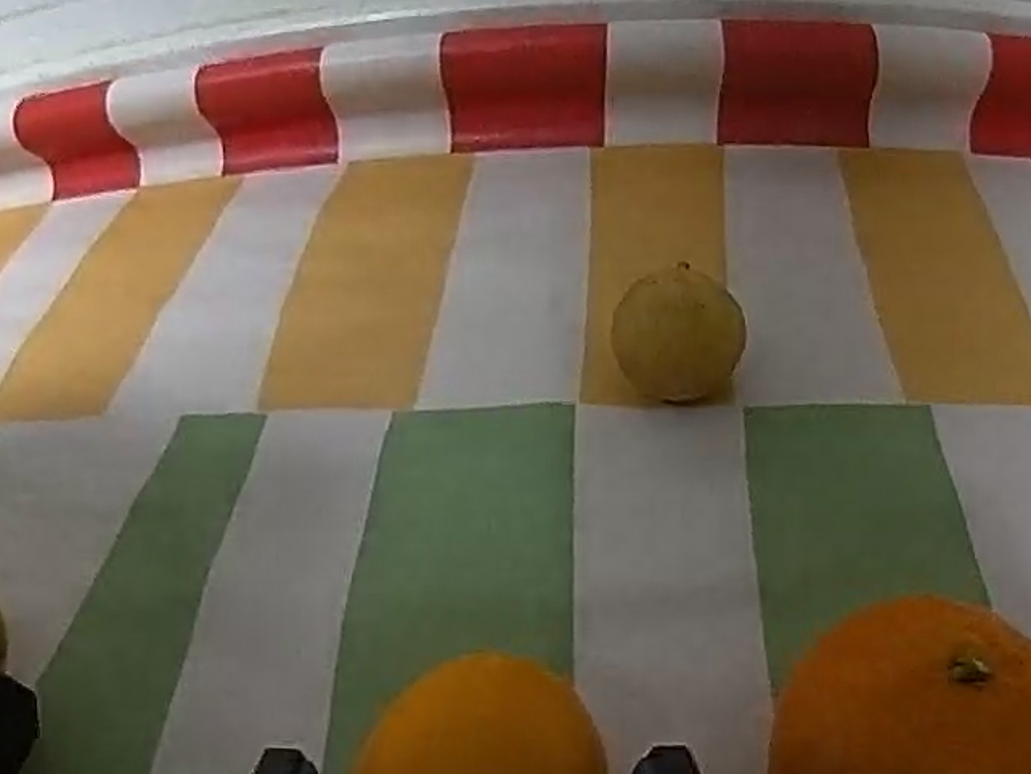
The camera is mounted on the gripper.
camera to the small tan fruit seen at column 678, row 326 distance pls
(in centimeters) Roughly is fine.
Approximately 18 centimeters
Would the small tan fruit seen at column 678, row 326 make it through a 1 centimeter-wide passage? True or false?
False
